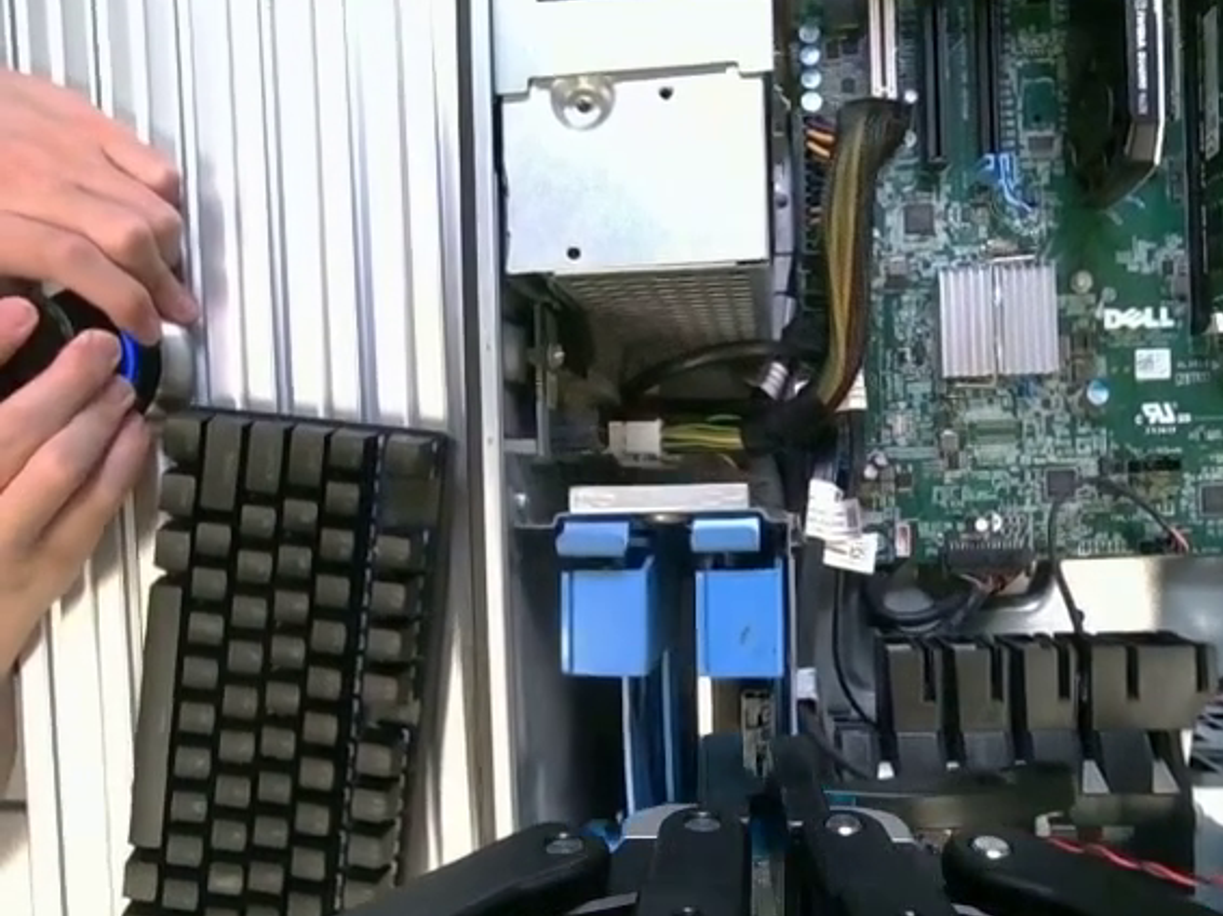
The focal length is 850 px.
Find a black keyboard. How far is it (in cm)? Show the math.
Location: (299, 549)
Edge pixels: (141, 707), (418, 732)
Apparent span = sqrt((418 - 141)^2 + (732 - 707)^2) = 278 px
Physical span ≈ 12.0 cm
Depth = focal length * physical span / apparent span = 850 * 12.0 / 278 = 36.7 cm
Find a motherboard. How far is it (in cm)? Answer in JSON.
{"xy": [1139, 301], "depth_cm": 33.0}
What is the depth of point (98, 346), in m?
0.339
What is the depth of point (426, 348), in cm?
38.4
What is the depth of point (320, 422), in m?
0.366
